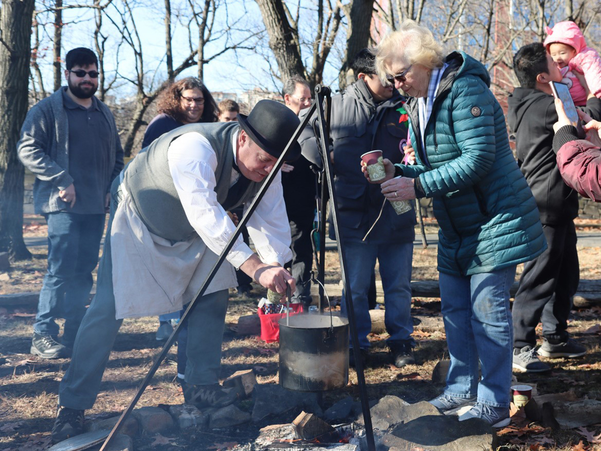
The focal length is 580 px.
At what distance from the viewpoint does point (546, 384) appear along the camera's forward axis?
151 inches

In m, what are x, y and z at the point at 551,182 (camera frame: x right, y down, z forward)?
(1.77, -0.30, 4.05)

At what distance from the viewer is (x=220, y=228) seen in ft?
8.96

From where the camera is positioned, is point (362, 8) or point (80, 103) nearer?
point (80, 103)

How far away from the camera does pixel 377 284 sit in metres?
6.01

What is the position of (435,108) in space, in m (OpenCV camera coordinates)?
(0.68, -0.59, 2.89)

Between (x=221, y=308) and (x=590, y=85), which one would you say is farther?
(x=590, y=85)

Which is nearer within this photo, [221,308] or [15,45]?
[221,308]

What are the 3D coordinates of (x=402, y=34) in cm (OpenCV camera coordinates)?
(52, -96, 291)

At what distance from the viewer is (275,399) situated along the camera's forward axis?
3348 millimetres

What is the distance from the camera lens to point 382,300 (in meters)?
5.89

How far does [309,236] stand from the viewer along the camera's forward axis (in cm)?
551

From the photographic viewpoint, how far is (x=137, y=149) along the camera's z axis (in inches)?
973

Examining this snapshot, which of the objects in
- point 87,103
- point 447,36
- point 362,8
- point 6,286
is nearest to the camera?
point 87,103

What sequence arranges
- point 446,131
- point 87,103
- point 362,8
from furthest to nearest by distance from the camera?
point 362,8
point 87,103
point 446,131

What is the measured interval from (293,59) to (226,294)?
6.26 m

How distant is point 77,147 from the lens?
4617 mm

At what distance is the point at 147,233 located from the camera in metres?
3.11

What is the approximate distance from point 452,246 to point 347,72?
20.9 feet

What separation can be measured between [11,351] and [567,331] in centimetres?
457

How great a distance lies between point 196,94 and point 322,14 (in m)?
11.0

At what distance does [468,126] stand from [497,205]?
431 millimetres

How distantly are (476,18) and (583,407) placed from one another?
649 inches
